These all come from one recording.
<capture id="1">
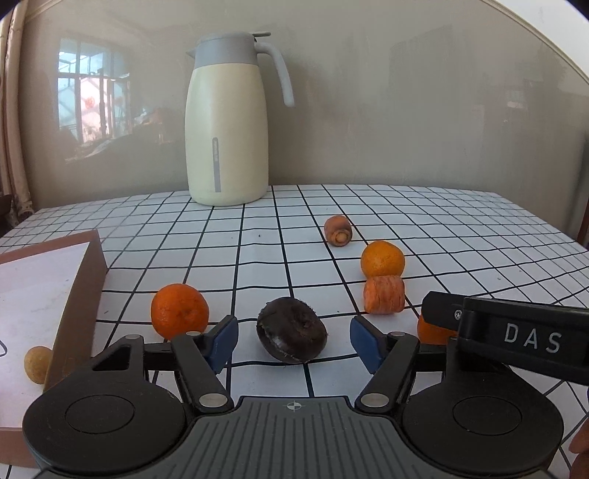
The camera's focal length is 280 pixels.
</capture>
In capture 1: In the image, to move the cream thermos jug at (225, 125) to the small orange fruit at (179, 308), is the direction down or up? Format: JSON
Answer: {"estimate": "down"}
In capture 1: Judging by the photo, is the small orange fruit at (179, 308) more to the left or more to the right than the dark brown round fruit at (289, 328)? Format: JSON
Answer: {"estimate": "left"}
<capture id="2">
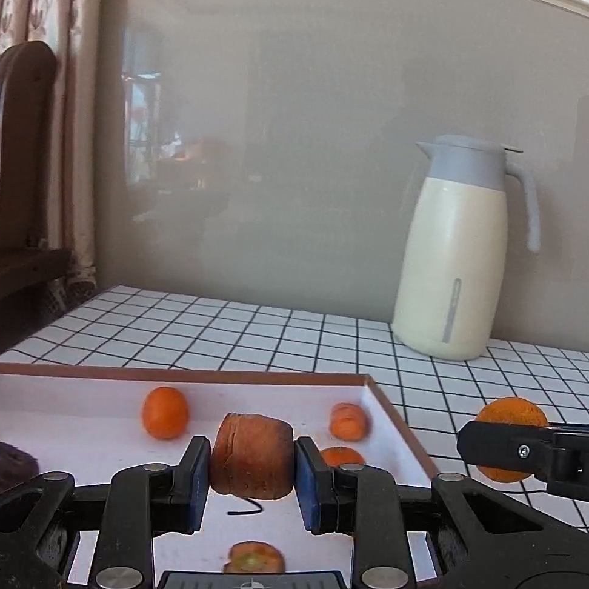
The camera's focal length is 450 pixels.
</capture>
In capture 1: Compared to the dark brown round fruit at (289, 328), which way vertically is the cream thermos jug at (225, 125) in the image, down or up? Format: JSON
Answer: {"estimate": "up"}
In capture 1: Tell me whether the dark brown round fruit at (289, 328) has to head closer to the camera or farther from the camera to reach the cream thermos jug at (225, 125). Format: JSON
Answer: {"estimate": "farther"}
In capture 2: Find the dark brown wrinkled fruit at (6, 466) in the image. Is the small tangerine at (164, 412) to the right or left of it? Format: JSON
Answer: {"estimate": "right"}
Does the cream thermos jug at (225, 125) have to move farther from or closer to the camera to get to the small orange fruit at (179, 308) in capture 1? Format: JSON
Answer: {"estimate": "closer"}
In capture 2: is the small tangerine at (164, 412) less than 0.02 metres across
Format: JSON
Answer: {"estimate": false}
